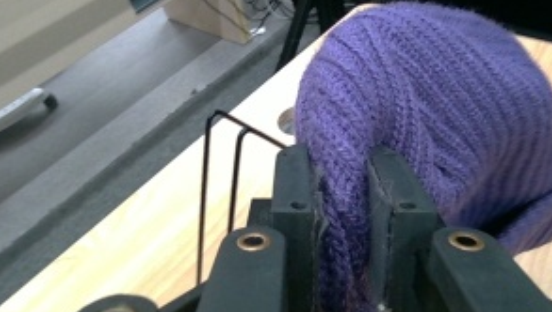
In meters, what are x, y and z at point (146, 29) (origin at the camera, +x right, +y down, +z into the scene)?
(-0.620, -0.608, 1.980)

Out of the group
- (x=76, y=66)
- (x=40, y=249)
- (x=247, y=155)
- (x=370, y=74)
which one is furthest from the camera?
(x=76, y=66)

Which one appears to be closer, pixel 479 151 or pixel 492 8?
pixel 479 151

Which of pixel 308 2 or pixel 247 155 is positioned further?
pixel 308 2

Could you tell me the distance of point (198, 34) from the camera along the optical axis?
1.838 meters

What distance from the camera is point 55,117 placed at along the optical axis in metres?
1.657

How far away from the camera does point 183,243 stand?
0.393 metres

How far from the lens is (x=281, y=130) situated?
0.465 meters

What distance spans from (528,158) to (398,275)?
0.341 feet

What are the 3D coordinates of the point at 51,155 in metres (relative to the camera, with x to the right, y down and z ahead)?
(-0.803, -0.003, 1.500)

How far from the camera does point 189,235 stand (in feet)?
1.307

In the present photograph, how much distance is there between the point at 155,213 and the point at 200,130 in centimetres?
99.4

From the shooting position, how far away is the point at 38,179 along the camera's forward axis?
142.7cm

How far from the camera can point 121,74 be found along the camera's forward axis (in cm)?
176.1

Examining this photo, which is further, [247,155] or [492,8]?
[492,8]

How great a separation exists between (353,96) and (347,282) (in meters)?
0.049

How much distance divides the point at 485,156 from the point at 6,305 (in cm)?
44.0

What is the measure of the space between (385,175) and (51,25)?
1337 mm

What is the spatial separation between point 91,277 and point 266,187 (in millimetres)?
186

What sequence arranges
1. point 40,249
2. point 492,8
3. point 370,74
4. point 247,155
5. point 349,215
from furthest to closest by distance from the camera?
1. point 492,8
2. point 40,249
3. point 247,155
4. point 370,74
5. point 349,215

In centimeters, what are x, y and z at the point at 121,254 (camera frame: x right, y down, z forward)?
(-14.9, 9.6, 40.1)

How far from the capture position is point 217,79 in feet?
5.177

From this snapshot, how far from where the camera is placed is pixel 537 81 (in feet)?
0.444
